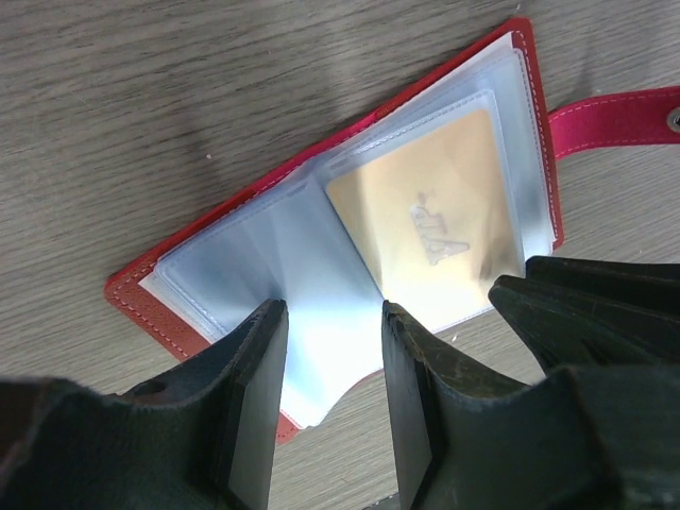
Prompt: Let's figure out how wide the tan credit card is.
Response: 59 mm

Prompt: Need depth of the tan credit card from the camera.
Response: 149 mm

